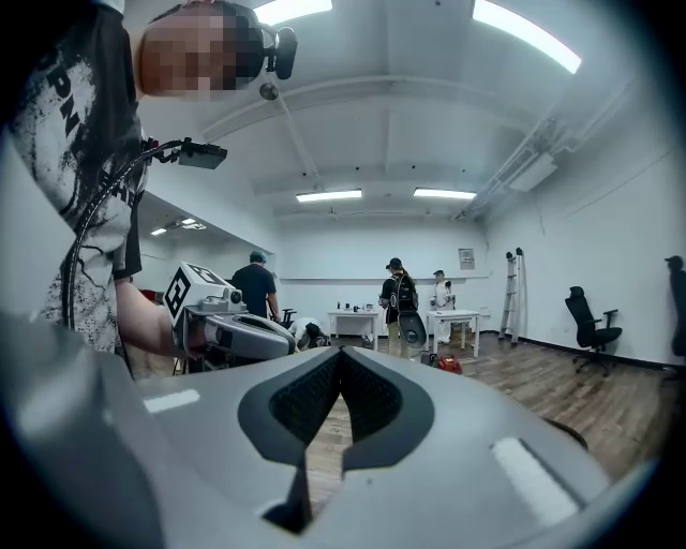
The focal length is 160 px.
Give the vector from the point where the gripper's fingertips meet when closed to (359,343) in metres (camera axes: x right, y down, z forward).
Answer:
(0.356, 1.424, 3.117)

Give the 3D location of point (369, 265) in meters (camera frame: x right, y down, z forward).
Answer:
(0.617, -0.156, 3.779)

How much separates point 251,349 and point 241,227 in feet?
11.39

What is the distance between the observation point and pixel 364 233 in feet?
12.71

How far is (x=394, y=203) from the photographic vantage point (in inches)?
139.14

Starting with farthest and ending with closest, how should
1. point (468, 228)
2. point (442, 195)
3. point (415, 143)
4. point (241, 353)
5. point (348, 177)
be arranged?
point (468, 228), point (348, 177), point (442, 195), point (415, 143), point (241, 353)

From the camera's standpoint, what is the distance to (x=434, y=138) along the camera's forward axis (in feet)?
6.39

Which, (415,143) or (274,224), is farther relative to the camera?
(274,224)

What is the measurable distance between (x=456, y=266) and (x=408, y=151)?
274.2cm

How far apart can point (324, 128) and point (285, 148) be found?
764 mm

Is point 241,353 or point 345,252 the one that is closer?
point 241,353

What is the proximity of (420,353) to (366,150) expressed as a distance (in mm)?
3567

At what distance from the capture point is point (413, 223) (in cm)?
372.9

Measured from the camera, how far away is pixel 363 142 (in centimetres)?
220.4

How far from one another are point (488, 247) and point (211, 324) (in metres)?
4.98

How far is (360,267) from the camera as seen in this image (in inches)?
149.77

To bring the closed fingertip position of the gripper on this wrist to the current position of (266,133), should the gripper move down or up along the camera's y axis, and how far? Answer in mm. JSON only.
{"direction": "up", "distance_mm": 2201}

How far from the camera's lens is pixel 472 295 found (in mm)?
3343

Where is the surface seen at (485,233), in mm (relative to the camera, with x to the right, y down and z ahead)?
(3666, -1002, 3399)

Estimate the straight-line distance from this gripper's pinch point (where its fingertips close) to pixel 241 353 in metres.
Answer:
0.13

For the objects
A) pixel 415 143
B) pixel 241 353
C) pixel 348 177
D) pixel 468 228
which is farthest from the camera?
pixel 468 228

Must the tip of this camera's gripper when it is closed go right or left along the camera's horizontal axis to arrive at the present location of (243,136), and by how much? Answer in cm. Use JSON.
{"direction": "left", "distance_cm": 156.3}

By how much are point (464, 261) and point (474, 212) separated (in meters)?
1.24

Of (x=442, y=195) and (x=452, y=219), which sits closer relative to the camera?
(x=442, y=195)

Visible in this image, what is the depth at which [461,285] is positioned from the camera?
134.34 inches

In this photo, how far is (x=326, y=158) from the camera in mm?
2550

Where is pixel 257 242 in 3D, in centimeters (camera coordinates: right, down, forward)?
(-189.9, -65.5, 341.8)
